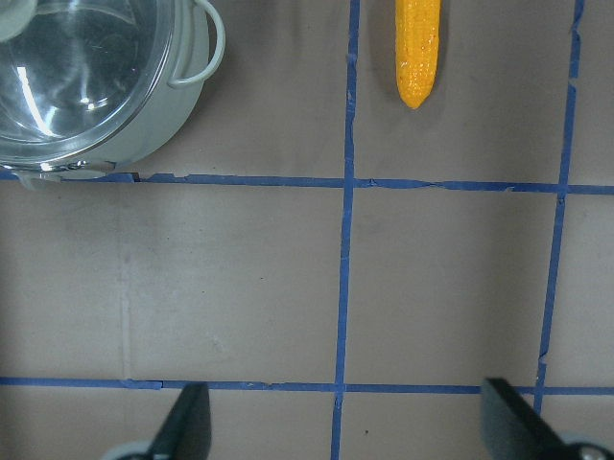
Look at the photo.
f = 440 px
From the lens, the spot at (392, 256) is about 497 mm away.
The vector from the spot at (61, 339) to the spot at (354, 297) has a length of 337 mm.
The direct distance between the spot at (171, 298) and the spot at (356, 193) works out to 239 mm.
In this image, the depth of the spot at (190, 278) is roughly 497 mm.
